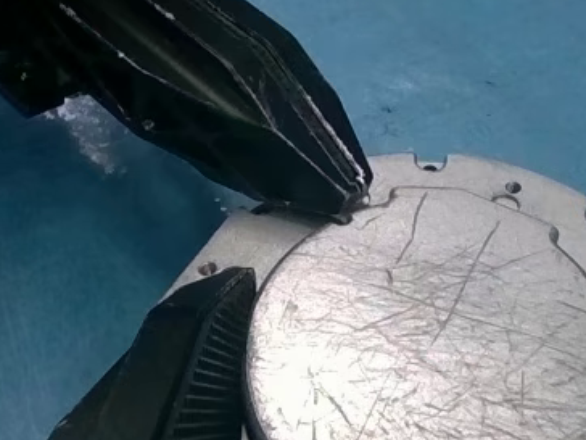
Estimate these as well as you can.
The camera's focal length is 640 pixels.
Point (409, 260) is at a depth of 10.1 centimeters.
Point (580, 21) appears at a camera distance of 23.1 centimeters.
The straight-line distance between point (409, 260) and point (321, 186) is 1.9 centimeters.
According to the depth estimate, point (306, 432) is 8.3 centimeters from the camera.
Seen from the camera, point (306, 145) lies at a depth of 10.6 centimeters.
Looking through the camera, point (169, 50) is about 11.0 centimeters away.
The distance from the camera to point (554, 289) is 9.5 centimeters.
